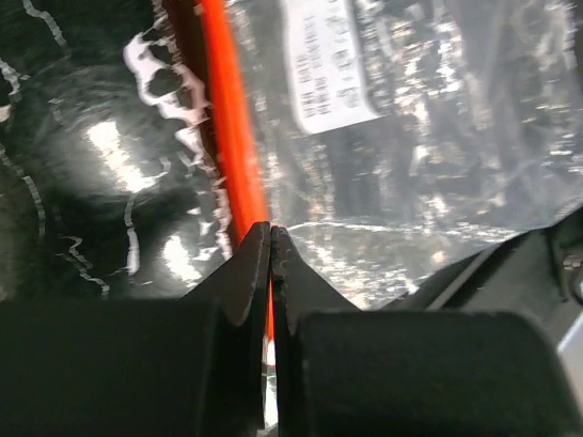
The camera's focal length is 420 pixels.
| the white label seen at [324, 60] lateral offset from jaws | 2.6cm to the right |
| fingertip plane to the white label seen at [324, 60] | 10.9cm |
